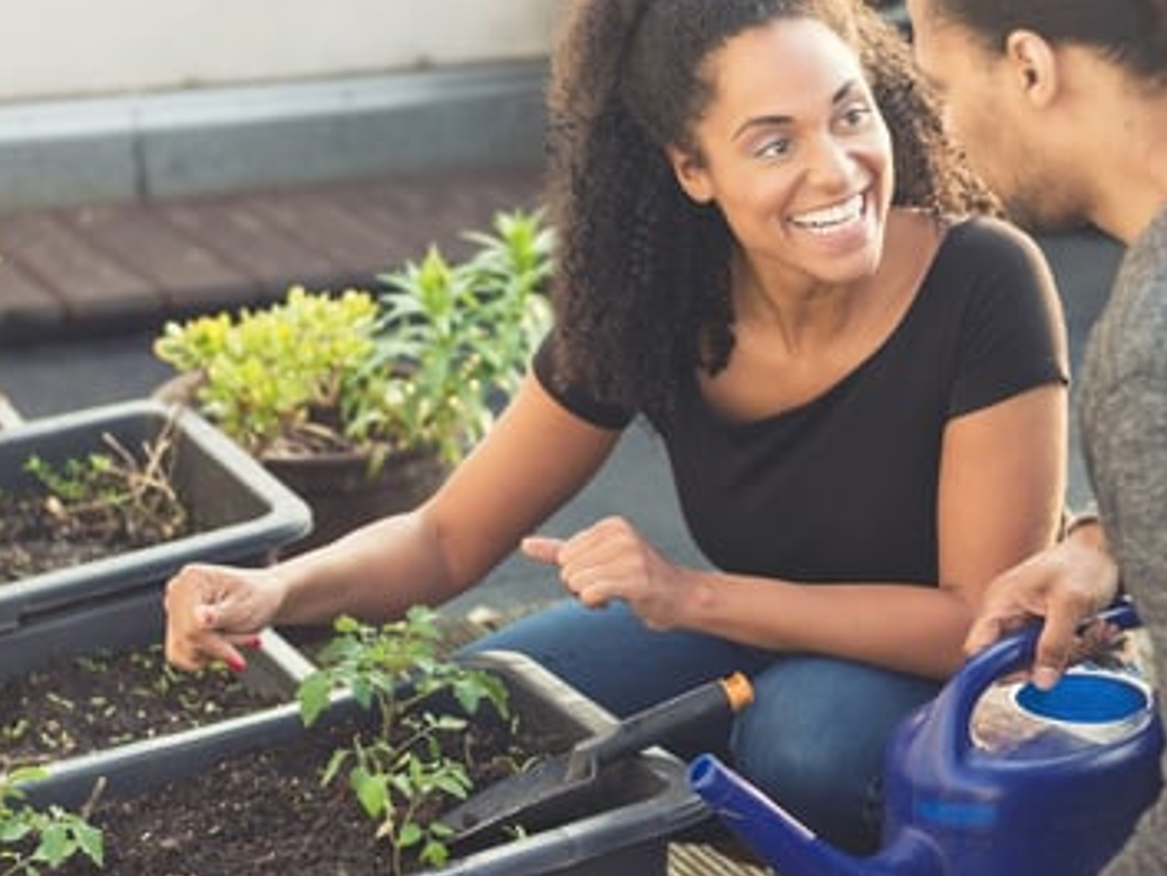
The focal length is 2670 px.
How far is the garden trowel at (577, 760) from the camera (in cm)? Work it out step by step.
Endpoints: (442, 832), (751, 680)
True span ~ 27.9 cm
Apparent span = sqrt((751 - 442)**2 + (832 - 680)**2) = 344 px
Depth = focal length * true span / apparent span = 2670 * 27.9 / 344 = 216.5 cm
